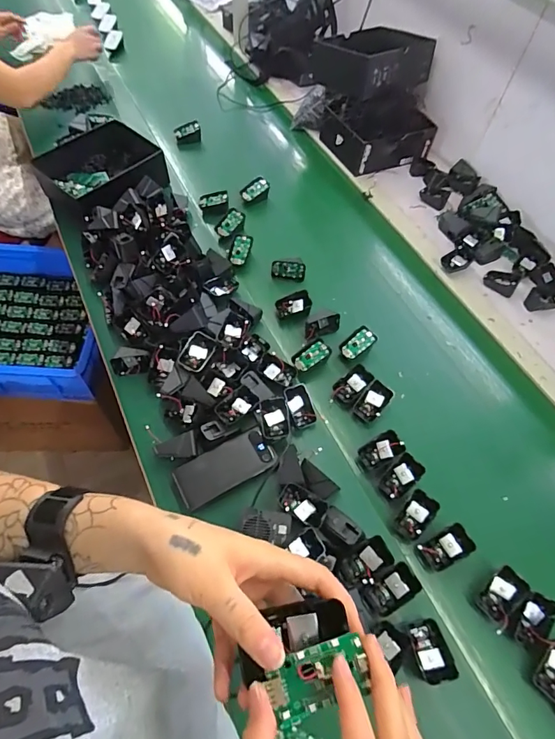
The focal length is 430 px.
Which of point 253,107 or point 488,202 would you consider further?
point 253,107

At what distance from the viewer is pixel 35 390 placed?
104.1 centimetres

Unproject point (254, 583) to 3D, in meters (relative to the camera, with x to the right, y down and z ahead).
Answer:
(-0.016, 0.150, 0.299)

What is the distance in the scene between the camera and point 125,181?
0.896 meters

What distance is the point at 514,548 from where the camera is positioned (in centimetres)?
73.1

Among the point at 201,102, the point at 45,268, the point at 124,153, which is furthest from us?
the point at 201,102

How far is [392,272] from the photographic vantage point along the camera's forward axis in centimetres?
94.1

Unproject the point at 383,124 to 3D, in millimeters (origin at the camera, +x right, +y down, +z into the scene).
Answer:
(259, -597, 1039)

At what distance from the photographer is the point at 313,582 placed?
286 millimetres

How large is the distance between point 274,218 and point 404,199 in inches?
13.27

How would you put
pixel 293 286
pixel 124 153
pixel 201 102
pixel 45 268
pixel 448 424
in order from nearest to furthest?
pixel 448 424 → pixel 293 286 → pixel 124 153 → pixel 45 268 → pixel 201 102

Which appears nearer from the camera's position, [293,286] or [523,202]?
[293,286]

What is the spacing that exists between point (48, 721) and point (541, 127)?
4.088ft

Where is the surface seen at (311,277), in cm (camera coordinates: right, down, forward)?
(7.2, -19.5, 90.3)

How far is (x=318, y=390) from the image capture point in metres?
0.777

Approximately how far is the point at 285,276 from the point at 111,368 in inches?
15.59

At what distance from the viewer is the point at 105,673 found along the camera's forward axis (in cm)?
28.1

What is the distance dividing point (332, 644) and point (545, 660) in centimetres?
47.7

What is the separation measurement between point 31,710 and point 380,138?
1187 mm

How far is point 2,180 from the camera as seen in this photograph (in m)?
1.203

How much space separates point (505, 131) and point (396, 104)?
26.4 centimetres

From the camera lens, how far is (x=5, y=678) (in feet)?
0.684

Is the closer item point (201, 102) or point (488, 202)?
point (488, 202)
